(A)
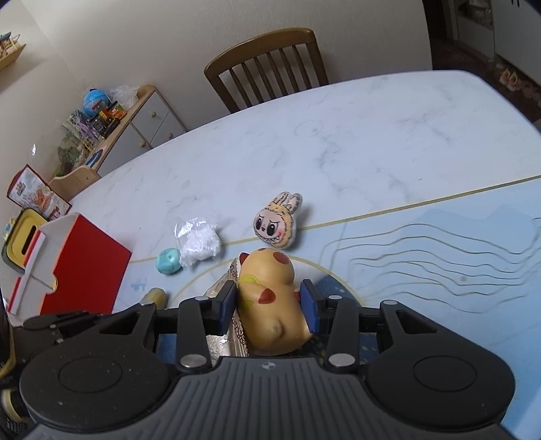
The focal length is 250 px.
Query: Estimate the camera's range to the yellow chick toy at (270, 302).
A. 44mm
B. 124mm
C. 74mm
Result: B. 124mm
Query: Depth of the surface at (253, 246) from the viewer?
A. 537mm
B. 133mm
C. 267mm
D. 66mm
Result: C. 267mm
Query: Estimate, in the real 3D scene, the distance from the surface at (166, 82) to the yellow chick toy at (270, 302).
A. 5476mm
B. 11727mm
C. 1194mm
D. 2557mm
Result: C. 1194mm
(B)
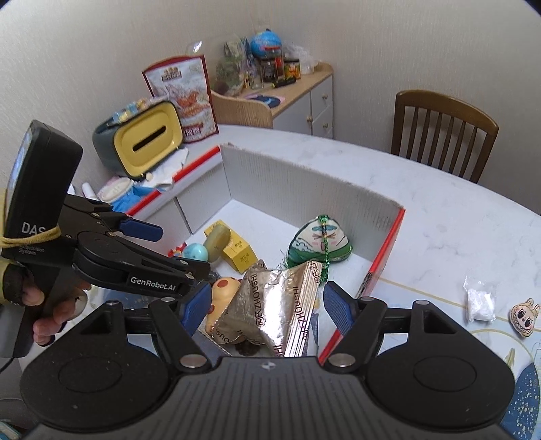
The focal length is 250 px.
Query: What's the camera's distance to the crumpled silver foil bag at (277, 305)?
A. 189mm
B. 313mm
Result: A. 189mm
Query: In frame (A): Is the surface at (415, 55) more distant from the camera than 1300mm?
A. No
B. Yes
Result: A. No
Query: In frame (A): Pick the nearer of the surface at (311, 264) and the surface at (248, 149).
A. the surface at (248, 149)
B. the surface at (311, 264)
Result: B. the surface at (311, 264)
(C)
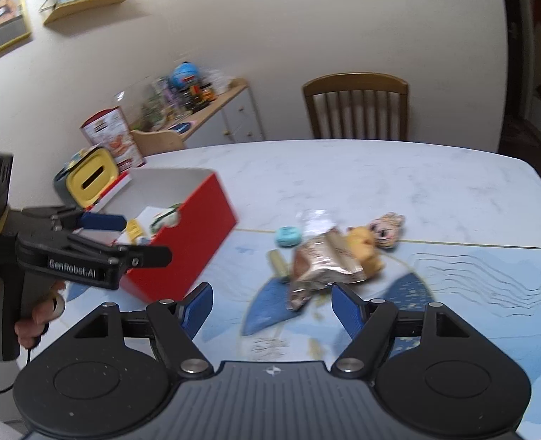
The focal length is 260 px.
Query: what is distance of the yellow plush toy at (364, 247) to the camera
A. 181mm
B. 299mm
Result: B. 299mm
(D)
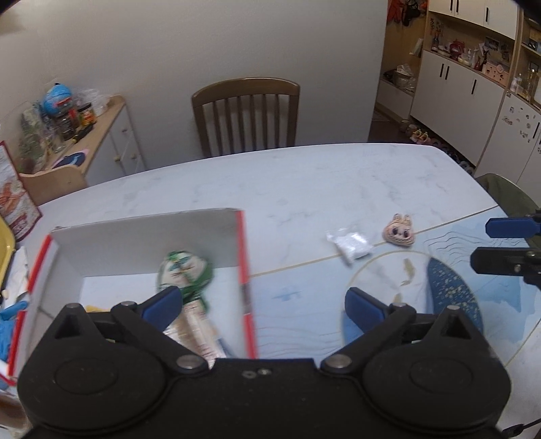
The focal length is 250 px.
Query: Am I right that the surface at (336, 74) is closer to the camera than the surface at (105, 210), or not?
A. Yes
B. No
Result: B. No
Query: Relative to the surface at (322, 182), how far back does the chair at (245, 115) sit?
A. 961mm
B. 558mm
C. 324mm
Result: B. 558mm
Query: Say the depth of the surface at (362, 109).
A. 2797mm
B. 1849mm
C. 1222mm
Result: C. 1222mm
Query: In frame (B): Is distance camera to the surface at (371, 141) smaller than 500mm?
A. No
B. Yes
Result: A. No
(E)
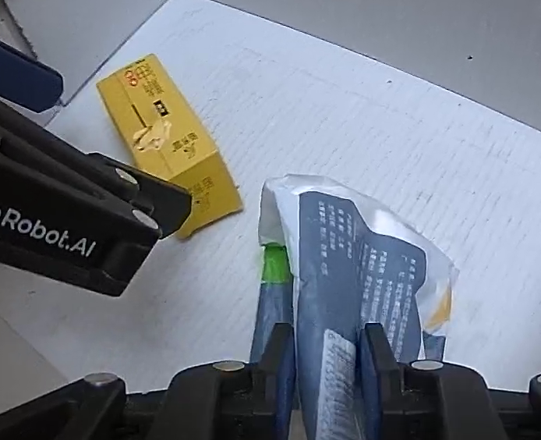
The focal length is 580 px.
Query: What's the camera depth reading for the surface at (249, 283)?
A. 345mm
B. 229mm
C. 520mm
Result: B. 229mm
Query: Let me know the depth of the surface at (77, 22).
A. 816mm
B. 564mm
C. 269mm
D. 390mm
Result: C. 269mm
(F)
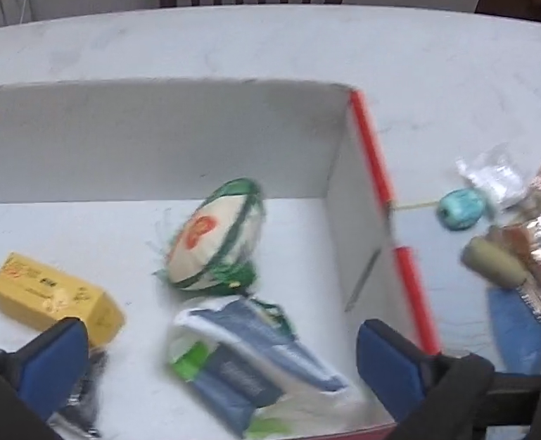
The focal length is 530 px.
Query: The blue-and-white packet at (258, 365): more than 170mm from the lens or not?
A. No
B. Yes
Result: B. Yes
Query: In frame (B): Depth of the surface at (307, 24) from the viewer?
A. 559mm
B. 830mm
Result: B. 830mm
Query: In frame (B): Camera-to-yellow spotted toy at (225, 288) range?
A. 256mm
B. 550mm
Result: A. 256mm
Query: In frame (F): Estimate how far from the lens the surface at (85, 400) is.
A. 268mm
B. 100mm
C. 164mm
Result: A. 268mm
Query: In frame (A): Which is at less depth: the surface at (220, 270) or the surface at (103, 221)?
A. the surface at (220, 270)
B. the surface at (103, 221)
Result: A. the surface at (220, 270)
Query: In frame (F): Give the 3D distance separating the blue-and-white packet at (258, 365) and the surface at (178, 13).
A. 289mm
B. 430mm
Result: B. 430mm
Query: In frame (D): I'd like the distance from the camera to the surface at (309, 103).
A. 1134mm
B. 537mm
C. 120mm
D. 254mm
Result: A. 1134mm
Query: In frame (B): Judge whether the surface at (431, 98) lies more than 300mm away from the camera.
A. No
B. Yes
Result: B. Yes
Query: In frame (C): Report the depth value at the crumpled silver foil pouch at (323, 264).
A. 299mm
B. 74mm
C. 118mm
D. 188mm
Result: A. 299mm
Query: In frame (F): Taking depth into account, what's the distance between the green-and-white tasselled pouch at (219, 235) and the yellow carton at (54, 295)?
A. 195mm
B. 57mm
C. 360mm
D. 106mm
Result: D. 106mm
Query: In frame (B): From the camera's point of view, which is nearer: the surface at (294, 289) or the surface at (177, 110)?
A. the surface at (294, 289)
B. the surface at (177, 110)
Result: A. the surface at (294, 289)
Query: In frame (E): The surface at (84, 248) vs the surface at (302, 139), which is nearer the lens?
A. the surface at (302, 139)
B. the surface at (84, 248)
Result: B. the surface at (84, 248)
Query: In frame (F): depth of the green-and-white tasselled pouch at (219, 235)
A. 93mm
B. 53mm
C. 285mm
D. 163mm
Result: C. 285mm
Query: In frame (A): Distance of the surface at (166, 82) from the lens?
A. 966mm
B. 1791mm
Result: A. 966mm
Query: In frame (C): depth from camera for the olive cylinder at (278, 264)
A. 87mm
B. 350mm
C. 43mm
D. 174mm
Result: B. 350mm
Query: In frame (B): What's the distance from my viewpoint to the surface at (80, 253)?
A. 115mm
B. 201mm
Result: A. 115mm
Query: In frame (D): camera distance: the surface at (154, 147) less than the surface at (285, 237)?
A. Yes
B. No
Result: B. No
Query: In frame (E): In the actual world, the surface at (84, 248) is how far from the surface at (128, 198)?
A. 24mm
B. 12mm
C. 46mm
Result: A. 24mm
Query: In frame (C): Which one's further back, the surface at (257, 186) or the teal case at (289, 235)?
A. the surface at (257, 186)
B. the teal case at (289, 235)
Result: A. the surface at (257, 186)
